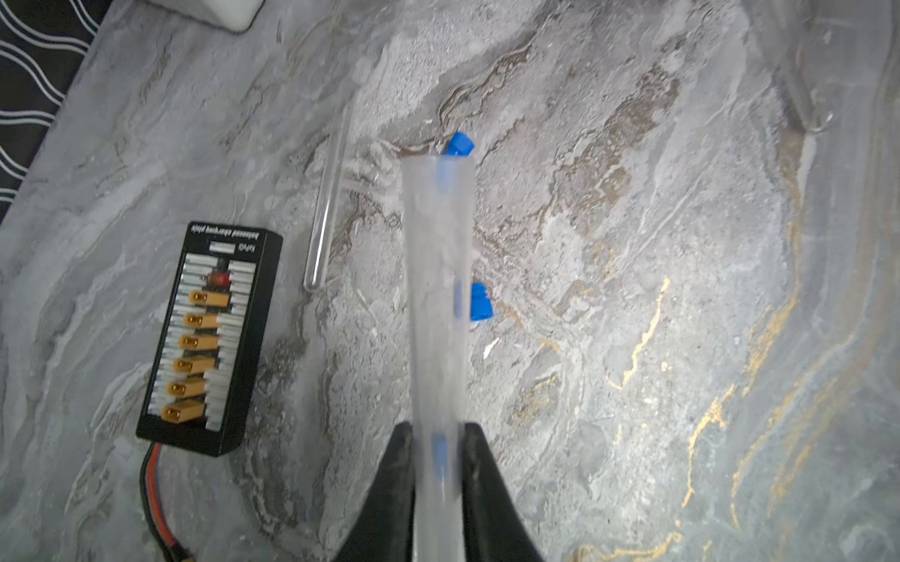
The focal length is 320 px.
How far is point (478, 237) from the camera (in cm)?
21.1
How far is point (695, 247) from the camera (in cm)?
19.0
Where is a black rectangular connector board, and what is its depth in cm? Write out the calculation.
Pixel: (195, 408)
Endpoints: (163, 324), (260, 348)
Apparent size = sqrt((260 - 163)^2 + (348 - 324)^2) = 100 px
True size ≈ 6.9 cm
Depth = focal length * true size / apparent size = 320 * 6.9 / 100 = 22.1 cm
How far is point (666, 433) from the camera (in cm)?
17.6
